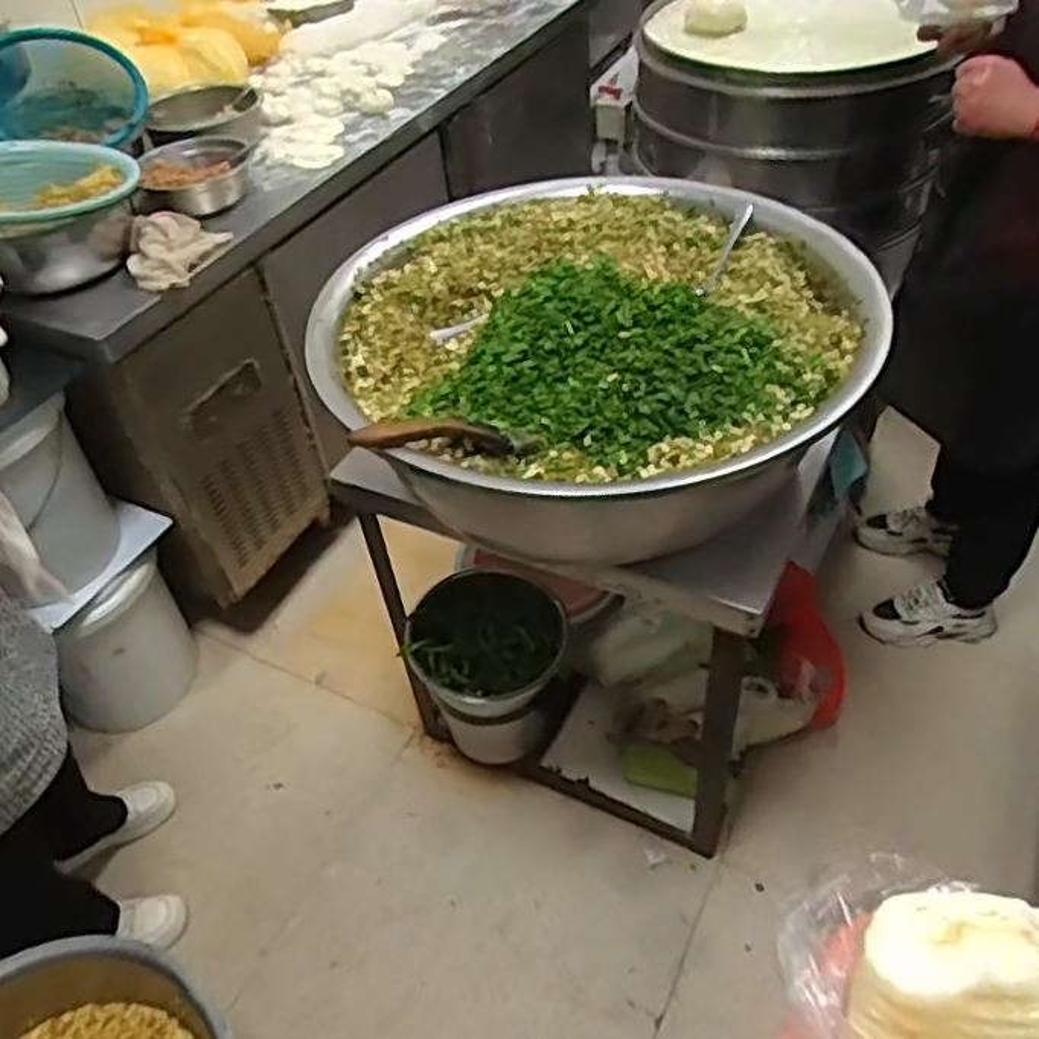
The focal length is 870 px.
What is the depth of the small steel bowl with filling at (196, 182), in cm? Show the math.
Edges: (141, 177), (249, 177)
Physical span ≈ 19.3 cm
Span in the image = 249 - 141 = 108 px
Distance from the camera = focal length × physical span / span in the image = 870 × 19.3 / 108 = 155.5 cm
